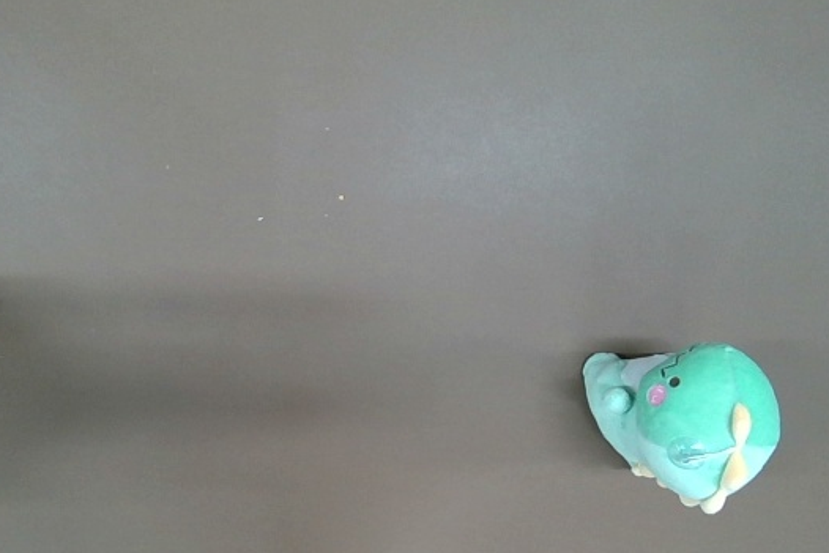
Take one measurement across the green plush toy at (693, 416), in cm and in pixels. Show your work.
Real size: about 14.3 cm
Edge pixels: (636, 359), (753, 476)
Size in the image = sqrt((753 - 636)^2 + (476 - 359)^2) = 165 px
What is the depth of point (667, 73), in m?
0.55
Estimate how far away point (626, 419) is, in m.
0.53
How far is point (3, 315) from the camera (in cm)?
61.2
